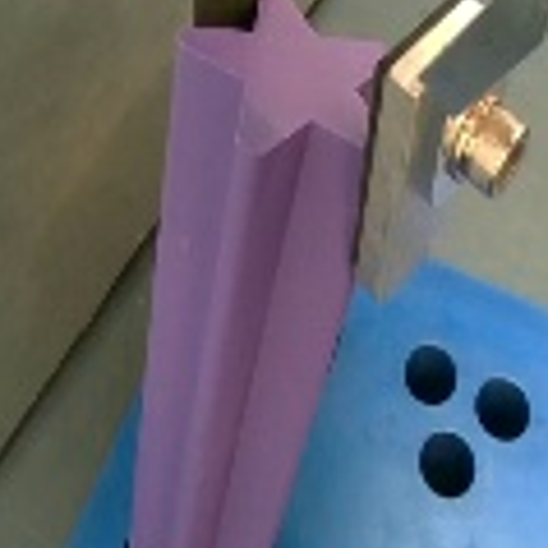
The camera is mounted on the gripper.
the spot at pixel x=389, y=462 z distance from camera (centimetres) = 25
range to the spot at pixel x=80, y=237 (centimetres) = 32
nearer of the spot at pixel x=531, y=504 and the spot at pixel x=246, y=518 = spot at pixel x=246, y=518
closer one (the spot at pixel x=448, y=122, the spot at pixel x=62, y=99) = spot at pixel x=448, y=122
the spot at pixel x=39, y=287 distance from lens (centimetres) = 31
